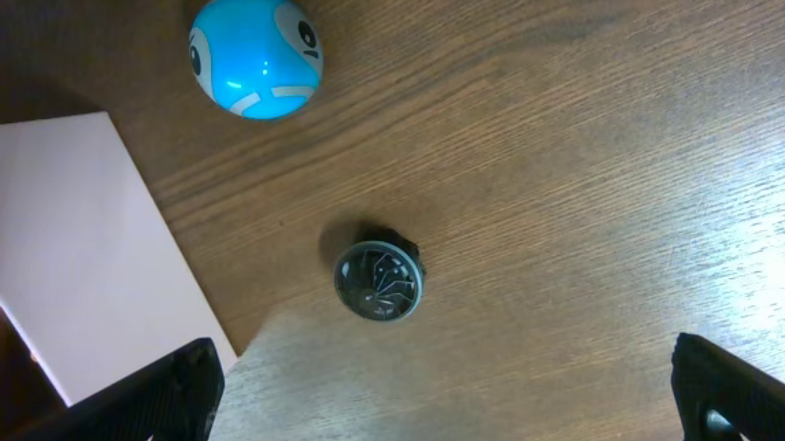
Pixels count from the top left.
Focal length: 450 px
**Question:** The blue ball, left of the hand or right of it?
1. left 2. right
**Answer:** 1

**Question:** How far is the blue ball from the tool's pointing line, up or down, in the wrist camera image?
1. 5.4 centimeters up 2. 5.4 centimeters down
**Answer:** 1

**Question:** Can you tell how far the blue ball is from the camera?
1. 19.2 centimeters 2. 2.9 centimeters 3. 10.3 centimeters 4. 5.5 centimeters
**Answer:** 1

